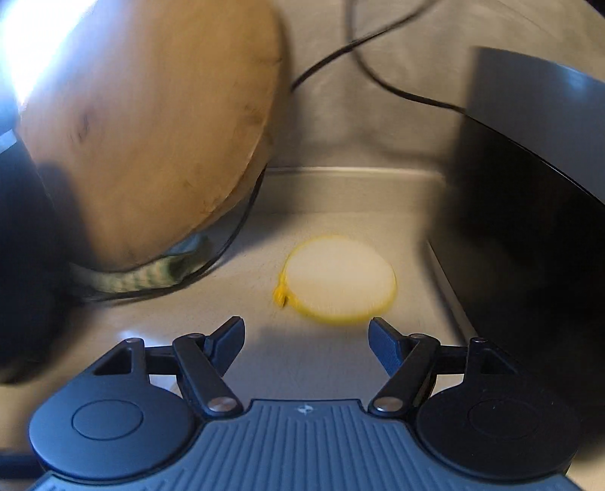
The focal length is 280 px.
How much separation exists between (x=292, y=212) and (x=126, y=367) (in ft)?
1.013

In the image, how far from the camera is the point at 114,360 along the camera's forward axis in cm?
6.7

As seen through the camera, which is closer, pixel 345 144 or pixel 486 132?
pixel 486 132

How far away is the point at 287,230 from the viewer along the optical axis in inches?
13.00

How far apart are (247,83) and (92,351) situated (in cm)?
25.4

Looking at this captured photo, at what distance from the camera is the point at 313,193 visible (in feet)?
1.173

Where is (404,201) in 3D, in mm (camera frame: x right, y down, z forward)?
(135, -75, 375)

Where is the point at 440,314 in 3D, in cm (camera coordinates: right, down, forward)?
(12.3, 5.5, 23.7)

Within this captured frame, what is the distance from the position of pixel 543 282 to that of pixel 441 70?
0.306 metres

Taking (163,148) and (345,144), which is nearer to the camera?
(163,148)

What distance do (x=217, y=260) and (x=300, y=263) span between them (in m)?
0.090

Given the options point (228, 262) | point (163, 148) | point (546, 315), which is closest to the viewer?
point (546, 315)

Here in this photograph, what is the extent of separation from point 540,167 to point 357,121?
0.845 ft

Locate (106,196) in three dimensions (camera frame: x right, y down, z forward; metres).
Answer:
(-0.185, -0.054, 0.208)

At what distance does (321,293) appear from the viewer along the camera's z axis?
0.239m

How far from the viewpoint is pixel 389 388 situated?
0.062 m

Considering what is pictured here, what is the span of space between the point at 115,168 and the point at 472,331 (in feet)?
1.032

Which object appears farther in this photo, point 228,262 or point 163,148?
point 228,262

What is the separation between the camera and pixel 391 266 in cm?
28.8

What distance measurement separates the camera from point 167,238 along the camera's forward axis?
0.221m

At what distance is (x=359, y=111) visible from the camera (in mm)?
312

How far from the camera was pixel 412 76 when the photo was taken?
0.282 m

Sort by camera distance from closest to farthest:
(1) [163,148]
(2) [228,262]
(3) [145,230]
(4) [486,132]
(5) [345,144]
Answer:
(4) [486,132]
(1) [163,148]
(3) [145,230]
(2) [228,262]
(5) [345,144]
